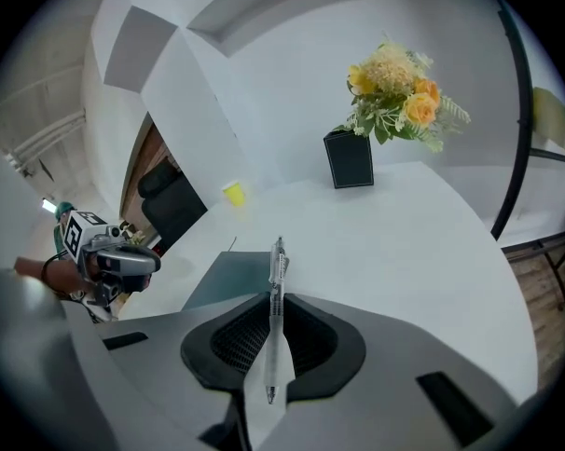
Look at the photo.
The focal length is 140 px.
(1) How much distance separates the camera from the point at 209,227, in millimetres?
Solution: ~435 millimetres
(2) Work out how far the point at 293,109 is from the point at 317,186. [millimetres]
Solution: ~349 millimetres
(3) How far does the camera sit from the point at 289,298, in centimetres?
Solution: ~9.4 centimetres
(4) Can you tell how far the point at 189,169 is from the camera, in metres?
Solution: ~0.568 metres
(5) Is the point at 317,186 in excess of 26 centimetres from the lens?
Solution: yes
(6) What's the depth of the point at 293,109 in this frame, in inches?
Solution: ~17.4 inches
